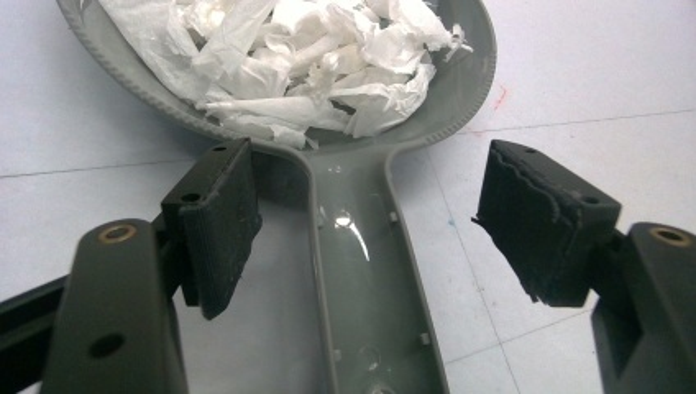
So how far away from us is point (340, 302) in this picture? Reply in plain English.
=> 7.7 cm, roughly.
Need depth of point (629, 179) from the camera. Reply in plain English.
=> 19.1 cm, roughly.
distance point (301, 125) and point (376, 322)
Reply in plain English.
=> roughly 6.4 cm
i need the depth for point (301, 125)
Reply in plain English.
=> That's 11.1 cm.
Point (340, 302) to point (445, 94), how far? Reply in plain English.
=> My estimate is 9.1 cm.
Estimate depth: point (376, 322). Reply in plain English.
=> Roughly 7.5 cm from the viewpoint.
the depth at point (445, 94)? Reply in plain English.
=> 13.2 cm from the camera.
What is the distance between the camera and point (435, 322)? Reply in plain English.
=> It's 13.1 cm away.
